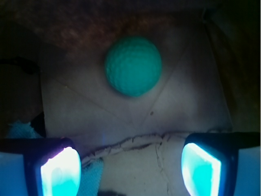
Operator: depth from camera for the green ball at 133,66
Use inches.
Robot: approximately 3.5 in
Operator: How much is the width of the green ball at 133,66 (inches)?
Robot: approximately 1.6 in
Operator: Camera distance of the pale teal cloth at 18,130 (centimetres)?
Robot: approximately 9.3 cm
